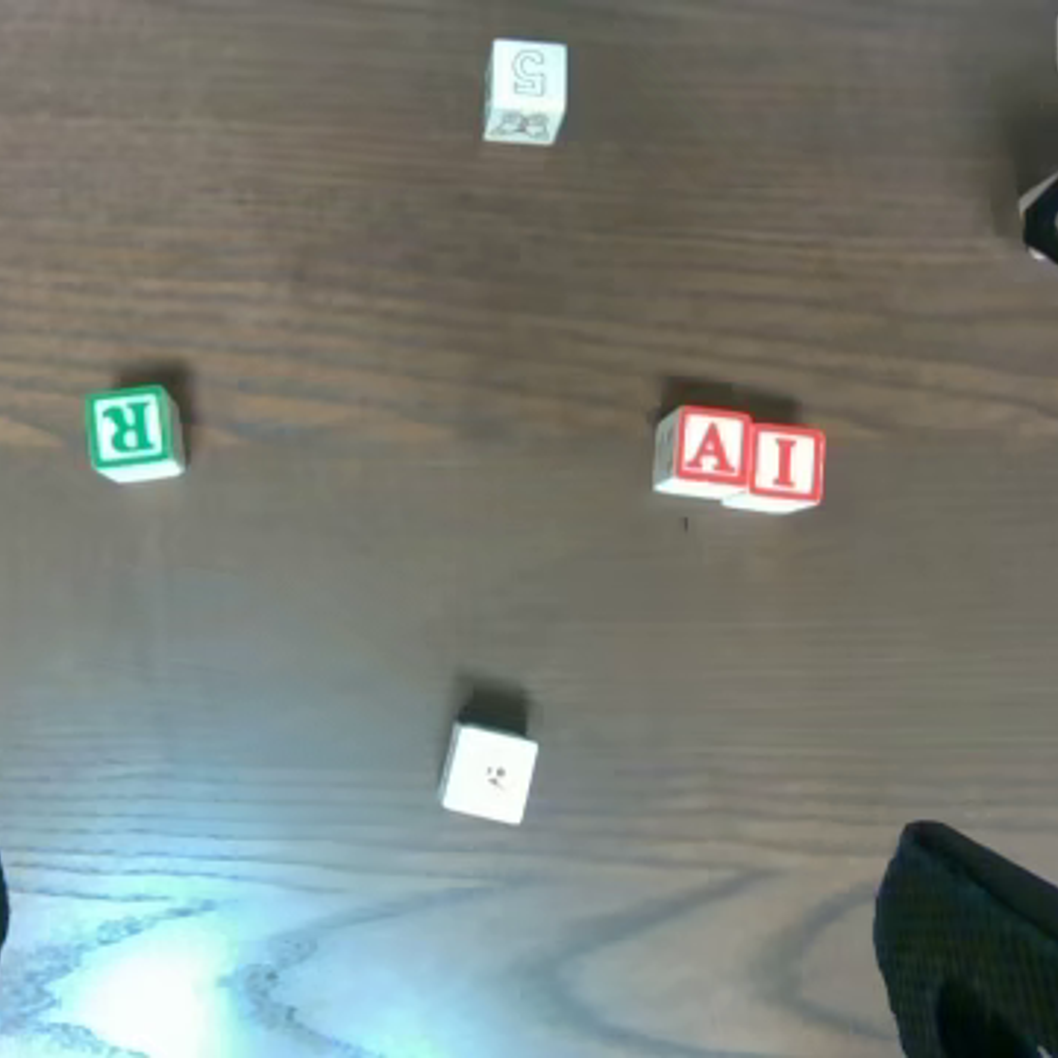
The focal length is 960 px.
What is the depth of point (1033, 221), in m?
0.379
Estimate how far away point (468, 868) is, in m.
0.381
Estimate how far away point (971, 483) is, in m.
0.413
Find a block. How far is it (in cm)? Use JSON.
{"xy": [527, 74], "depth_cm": 38.5}
